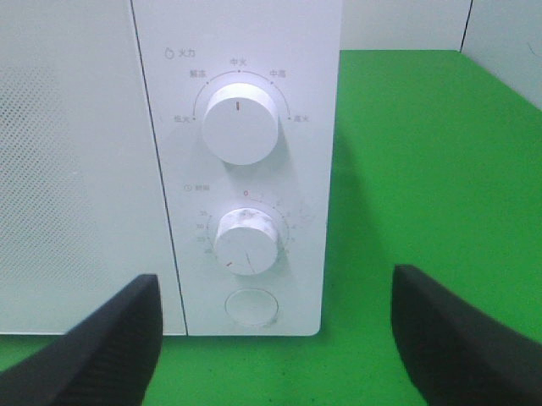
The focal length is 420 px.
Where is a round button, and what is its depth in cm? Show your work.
Location: (251, 307)
Endpoints: (225, 308), (278, 308)
Apparent size = 278 - 225 = 53 px
True size ≈ 3.5 cm
Distance = focal length · true size / apparent size = 420 · 3.5 / 53 = 27.7 cm
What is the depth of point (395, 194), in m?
0.475
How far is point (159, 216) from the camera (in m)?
0.246
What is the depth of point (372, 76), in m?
0.833
